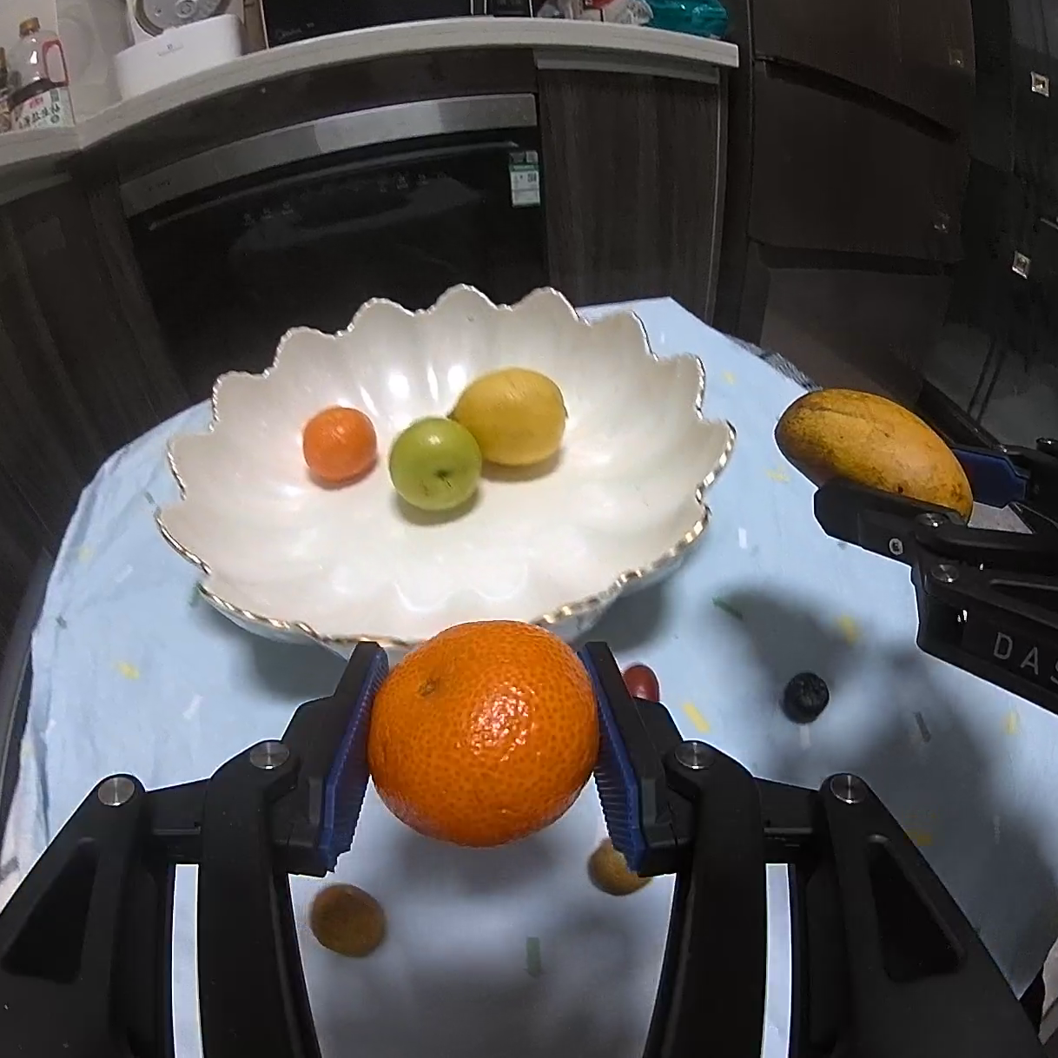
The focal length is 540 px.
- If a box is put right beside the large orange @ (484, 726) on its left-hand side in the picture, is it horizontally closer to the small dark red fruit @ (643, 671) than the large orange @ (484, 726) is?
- no
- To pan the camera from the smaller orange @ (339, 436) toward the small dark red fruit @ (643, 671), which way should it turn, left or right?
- right
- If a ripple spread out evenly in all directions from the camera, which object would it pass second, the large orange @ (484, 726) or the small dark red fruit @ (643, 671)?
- the small dark red fruit
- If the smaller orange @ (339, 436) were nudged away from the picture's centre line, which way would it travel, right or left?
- left
